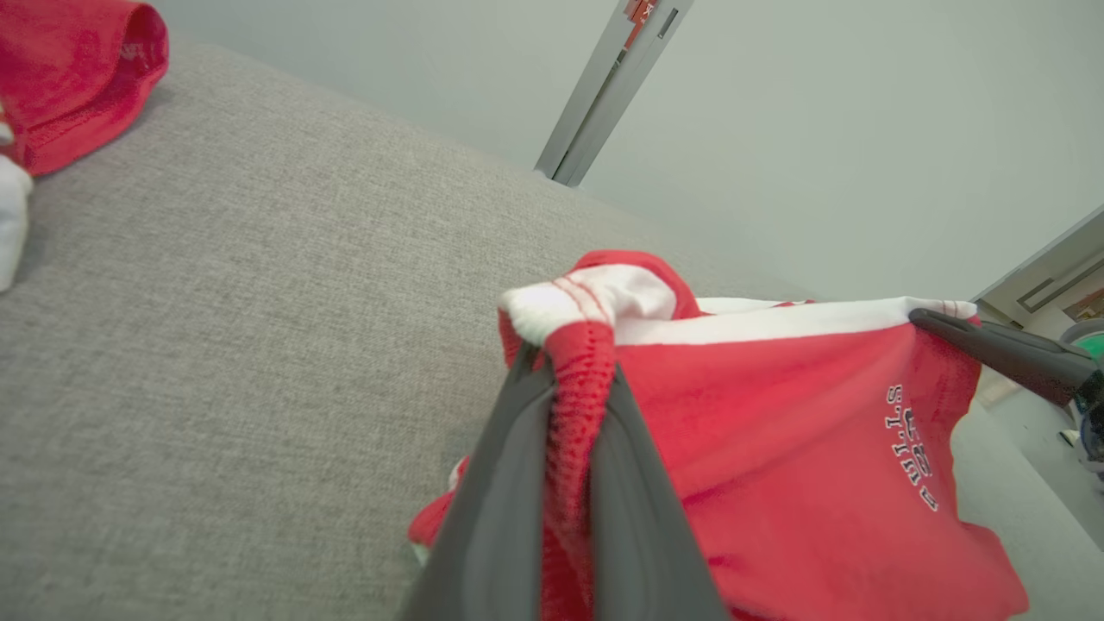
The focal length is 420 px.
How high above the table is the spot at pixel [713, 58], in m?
About 0.093 m
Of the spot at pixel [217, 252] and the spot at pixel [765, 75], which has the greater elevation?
The spot at pixel [765, 75]
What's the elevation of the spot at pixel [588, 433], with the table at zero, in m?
About 0.067 m
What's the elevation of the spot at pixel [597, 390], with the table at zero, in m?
About 0.071 m
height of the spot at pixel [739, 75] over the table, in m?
About 0.092 m
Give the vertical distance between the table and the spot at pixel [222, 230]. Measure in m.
About 0.000 m
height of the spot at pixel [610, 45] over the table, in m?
About 0.046 m
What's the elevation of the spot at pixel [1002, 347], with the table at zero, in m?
About 0.080 m
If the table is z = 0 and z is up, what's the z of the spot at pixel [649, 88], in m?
About 0.024 m
